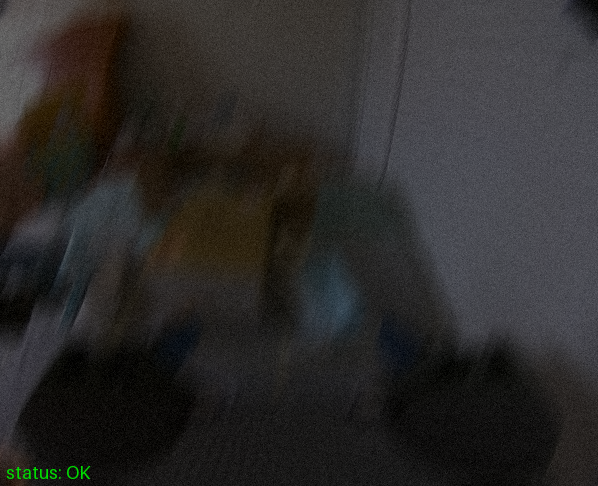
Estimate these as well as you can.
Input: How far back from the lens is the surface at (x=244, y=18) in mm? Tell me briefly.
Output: Depth: 681 mm.
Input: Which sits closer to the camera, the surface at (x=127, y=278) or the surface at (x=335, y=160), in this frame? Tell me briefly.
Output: That's the surface at (x=127, y=278).
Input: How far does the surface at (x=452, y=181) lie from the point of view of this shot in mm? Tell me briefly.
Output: The camera is 250 mm from the surface at (x=452, y=181).
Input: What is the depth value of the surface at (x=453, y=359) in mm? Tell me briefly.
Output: Approximately 73 mm.
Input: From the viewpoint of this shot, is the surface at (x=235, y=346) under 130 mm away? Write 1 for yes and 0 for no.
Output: 0
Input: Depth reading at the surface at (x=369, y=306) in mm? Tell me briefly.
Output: The surface at (x=369, y=306) sits about 242 mm away.
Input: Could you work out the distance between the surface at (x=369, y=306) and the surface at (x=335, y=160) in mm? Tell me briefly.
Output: It comes to 875 mm.
